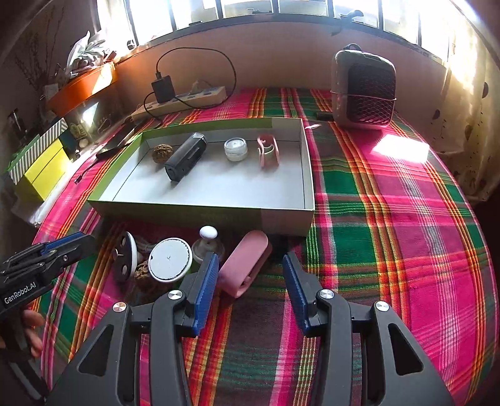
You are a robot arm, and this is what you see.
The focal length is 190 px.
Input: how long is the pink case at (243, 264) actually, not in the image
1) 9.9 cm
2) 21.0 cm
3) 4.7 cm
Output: 3
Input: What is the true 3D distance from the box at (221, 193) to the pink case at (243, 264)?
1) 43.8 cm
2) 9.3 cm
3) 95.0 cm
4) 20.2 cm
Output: 2
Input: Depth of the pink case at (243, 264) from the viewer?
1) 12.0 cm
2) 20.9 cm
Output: 1
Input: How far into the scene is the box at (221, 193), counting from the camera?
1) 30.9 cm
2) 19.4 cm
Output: 2
